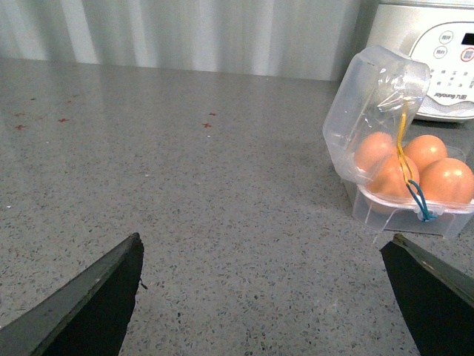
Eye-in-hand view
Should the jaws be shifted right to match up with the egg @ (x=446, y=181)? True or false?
True.
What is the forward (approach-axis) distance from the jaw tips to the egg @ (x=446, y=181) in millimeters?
128mm.
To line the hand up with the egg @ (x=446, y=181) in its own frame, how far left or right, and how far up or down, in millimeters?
Right 161mm; down 48mm.
